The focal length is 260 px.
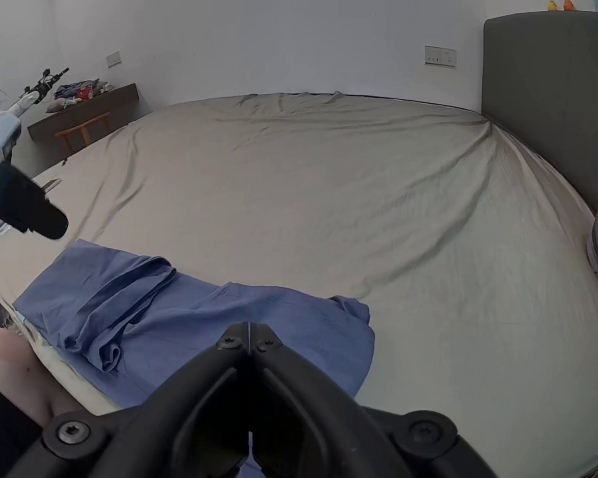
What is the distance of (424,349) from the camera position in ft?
0.750

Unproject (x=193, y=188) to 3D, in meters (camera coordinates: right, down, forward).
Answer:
(-0.216, -0.105, 0.490)

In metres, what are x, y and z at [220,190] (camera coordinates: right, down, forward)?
(-0.154, -0.095, 0.478)

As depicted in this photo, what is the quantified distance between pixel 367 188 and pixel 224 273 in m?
0.296

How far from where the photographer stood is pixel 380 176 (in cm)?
49.3

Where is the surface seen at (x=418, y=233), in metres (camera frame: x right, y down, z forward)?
(0.178, -0.005, 0.359)

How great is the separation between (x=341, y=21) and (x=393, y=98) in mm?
475

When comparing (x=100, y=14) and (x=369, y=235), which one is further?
(x=100, y=14)

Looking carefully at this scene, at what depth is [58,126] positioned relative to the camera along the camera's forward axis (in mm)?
1054

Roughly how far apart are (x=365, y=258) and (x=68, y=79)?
9.289ft

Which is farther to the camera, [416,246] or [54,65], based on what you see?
[54,65]

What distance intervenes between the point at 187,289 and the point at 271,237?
143 millimetres

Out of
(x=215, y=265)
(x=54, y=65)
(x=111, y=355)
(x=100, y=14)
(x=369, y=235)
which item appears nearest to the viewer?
(x=111, y=355)

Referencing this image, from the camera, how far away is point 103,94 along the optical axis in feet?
3.814

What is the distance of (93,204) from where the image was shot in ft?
1.516

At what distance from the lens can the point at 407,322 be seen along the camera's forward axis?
0.255m

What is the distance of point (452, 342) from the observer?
0.230 meters

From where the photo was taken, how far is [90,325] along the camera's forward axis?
186 millimetres

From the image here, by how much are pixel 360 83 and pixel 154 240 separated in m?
1.274

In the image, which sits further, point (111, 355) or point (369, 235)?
point (369, 235)

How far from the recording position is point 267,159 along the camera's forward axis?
1.885ft

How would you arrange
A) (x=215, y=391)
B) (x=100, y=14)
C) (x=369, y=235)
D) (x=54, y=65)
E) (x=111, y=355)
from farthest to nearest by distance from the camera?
(x=54, y=65) > (x=100, y=14) > (x=369, y=235) > (x=111, y=355) > (x=215, y=391)

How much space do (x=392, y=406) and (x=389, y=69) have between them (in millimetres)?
1388
